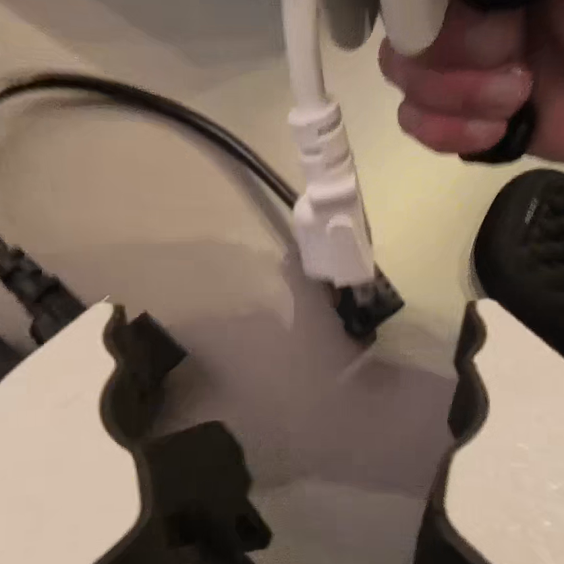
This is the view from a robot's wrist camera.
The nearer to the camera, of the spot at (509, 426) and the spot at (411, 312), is the spot at (509, 426).
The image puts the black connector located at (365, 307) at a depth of 0.263 m.
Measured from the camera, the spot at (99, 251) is 0.263 m away.
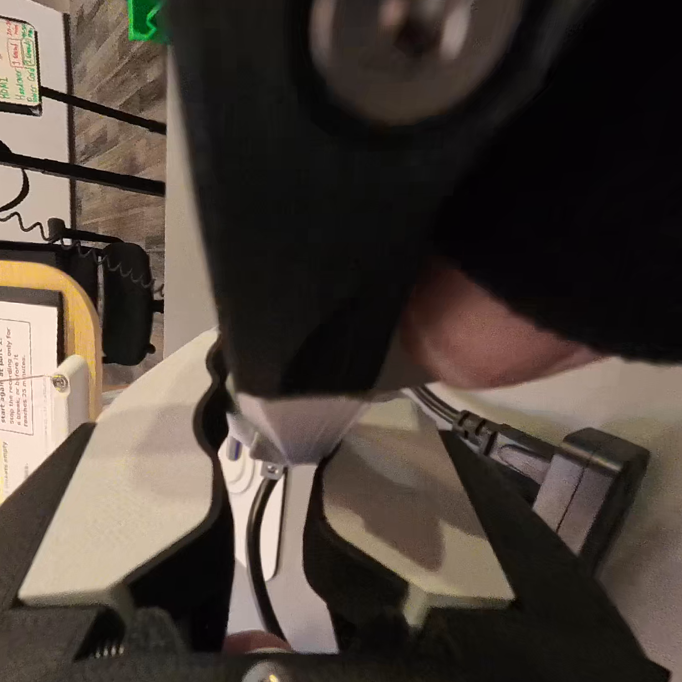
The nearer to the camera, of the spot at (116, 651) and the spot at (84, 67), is the spot at (116, 651).
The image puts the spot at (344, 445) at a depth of 0.087 m.
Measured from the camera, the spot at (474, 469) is 0.085 m away.
